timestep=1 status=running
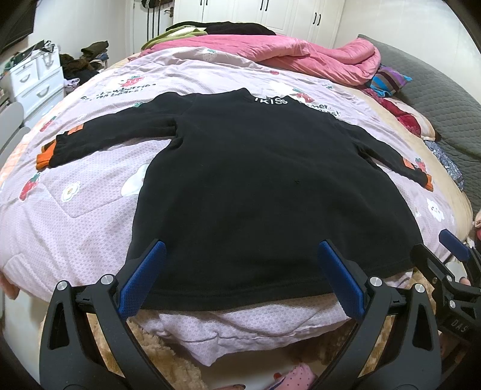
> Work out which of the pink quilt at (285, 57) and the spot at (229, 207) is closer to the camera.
The spot at (229, 207).
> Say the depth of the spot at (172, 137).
Approximately 11.3 in.
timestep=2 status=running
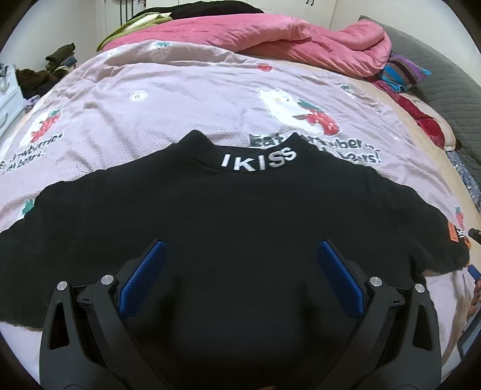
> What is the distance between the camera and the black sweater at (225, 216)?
Approximately 6.3 in.
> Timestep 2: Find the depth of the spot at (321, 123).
Approximately 11.6 in.
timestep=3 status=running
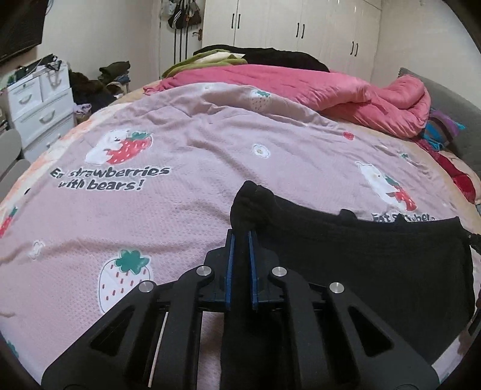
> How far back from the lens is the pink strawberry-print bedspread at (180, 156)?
Approximately 11.4 in.
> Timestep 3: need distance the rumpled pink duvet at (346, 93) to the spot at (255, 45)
Approximately 72.9 in.
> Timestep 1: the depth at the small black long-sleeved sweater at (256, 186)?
Approximately 8.6 in.
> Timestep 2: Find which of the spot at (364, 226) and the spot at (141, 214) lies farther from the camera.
The spot at (364, 226).
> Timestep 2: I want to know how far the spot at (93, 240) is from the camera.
Approximately 4.7 in.
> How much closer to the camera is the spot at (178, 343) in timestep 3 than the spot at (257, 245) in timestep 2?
4.3 in.
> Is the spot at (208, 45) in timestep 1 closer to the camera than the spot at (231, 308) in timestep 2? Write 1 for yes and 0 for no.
0
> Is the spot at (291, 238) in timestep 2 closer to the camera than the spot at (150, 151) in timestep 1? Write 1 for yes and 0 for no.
1
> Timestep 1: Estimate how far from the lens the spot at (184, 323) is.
Approximately 5.1 in.
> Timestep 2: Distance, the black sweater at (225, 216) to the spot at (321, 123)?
Approximately 9.9 in.
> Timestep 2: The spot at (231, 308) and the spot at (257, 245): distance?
Approximately 2.2 in.
